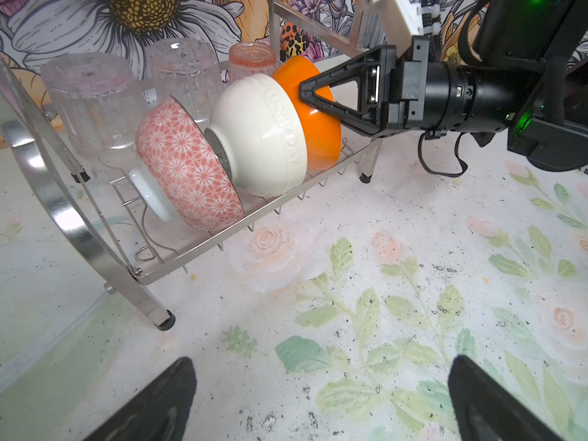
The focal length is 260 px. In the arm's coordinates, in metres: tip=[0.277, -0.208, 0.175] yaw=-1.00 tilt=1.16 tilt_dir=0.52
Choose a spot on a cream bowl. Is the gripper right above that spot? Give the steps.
Cream bowl: pixel (258, 137)
Going straight down, the gripper lands at: (298, 421)
Error right in the picture ~ -0.049 m
Error up in the picture ~ 0.173 m
Picture right, in the arm's axes = (cos(yaw), sin(yaw)) = (cos(-1.00), sin(-1.00)) = (0.540, -0.841)
Picture up, in the arm's axes = (-sin(yaw), cos(yaw)) = (0.841, 0.540)
Move = error right * picture right + error up * picture up = -0.049 * (0.540, -0.841) + 0.173 * (0.841, 0.540) = (0.119, 0.135) m
New position = tip + move = (0.277, -0.208) + (0.119, 0.135) = (0.396, -0.073) m
Length of the move = sqrt(0.119**2 + 0.135**2) = 0.180 m
Lined up (within 0.02 m)? 0.180 >= 0.02, so no
